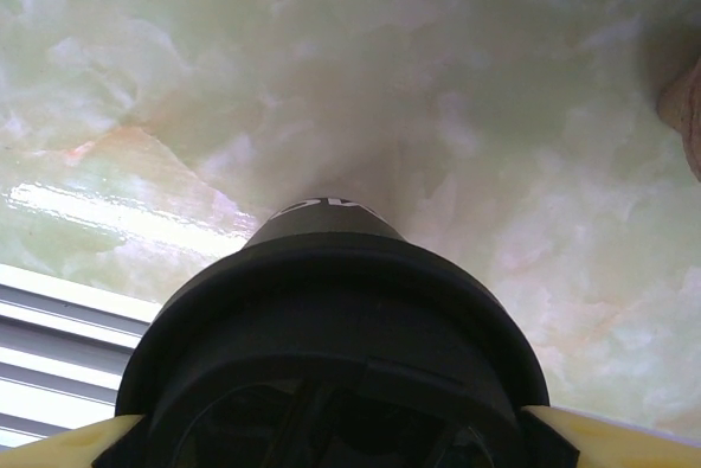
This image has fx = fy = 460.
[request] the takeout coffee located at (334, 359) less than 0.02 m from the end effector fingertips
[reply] nope
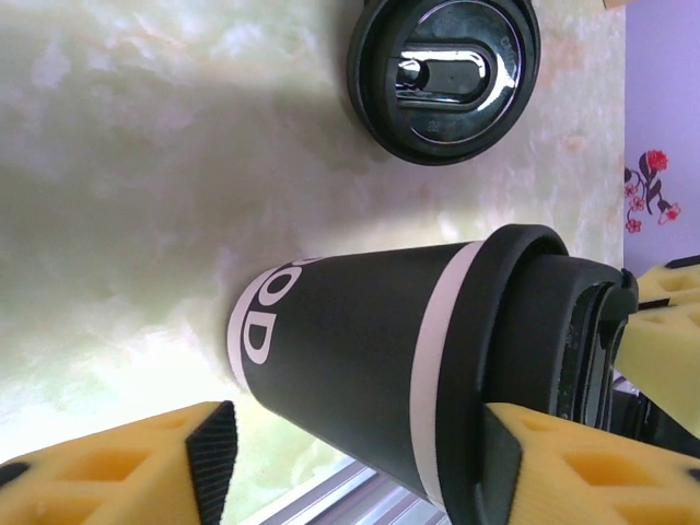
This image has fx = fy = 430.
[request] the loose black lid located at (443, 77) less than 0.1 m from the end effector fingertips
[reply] nope
